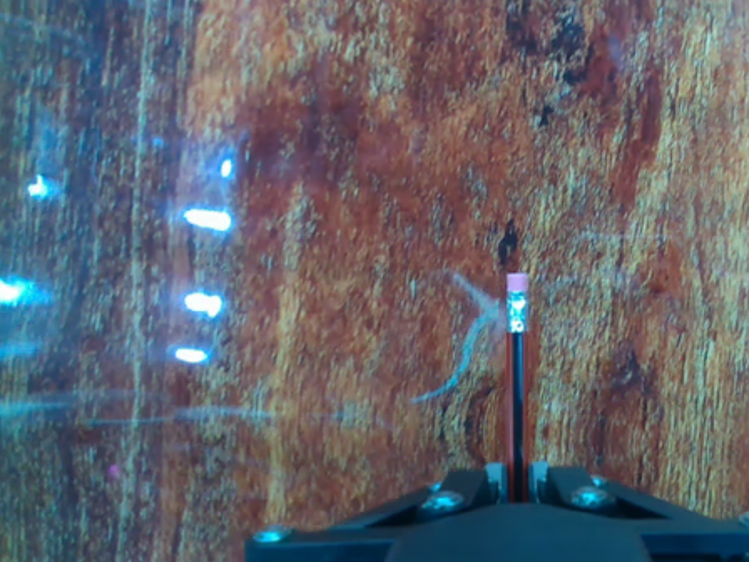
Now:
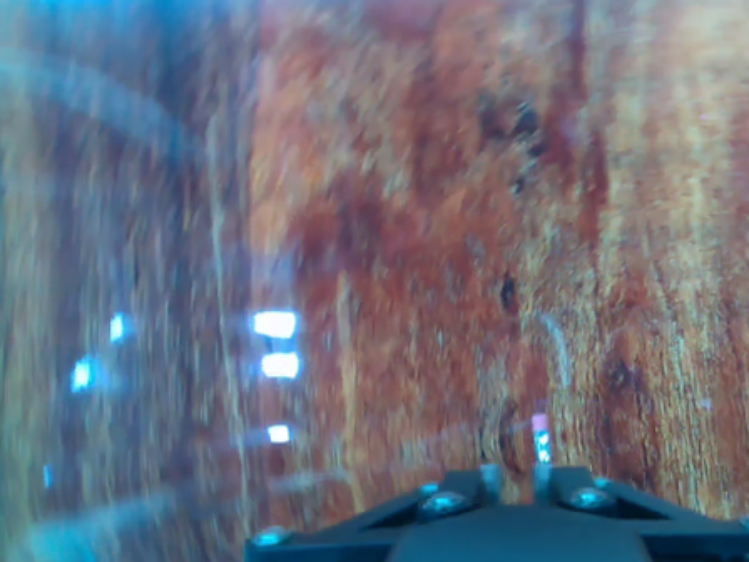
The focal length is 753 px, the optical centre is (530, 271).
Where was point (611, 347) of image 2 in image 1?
[623, 336]
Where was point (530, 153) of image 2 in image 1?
[566, 77]
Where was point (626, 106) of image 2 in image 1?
[697, 40]
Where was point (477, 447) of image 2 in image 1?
[436, 424]
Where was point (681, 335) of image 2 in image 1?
[712, 338]
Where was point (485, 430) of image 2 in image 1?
[450, 407]
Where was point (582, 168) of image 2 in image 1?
[629, 109]
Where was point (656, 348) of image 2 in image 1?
[678, 348]
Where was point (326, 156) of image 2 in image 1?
[301, 29]
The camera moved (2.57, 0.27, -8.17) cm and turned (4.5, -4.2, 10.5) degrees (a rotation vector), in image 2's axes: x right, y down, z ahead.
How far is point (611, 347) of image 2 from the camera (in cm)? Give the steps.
Match in image 1: (623, 336)
Lens distortion: small
With the camera's turn undone = (623, 336) rotated by (-4.5, 4.2, -10.5) degrees = (697, 373)
Parallax in x = 697 − 611 = 86 px
Pixels from centre = 697 − 530 = 167 px
Depth = (focal length × move right − pixels from centre × move ahead) ÷ parallax = (753 × 2.57 − 167 × (-8.17)) ÷ 86 = (1935.21 − (-1364.39)) ÷ 86 = 3299.6 ÷ 86 = 38.4 cm
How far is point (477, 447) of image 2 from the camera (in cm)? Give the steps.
Match in image 1: (436, 424)
Lens distortion: small
With the camera's turn undone = (436, 424) rotated by (-4.5, 4.2, -10.5) degrees = (525, 495)
Parallax in x = 525 − 477 = 48 px
Pixels from centre = 525 − 530 = -5 px
Depth = (focal length × move right − pixels from centre × move ahead) ÷ parallax = (753 × 2.57 − (-5) × (-8.17)) ÷ 48 = (1935.21 − 40.85) ÷ 48 = 1894.36 ÷ 48 = 39.5 cm
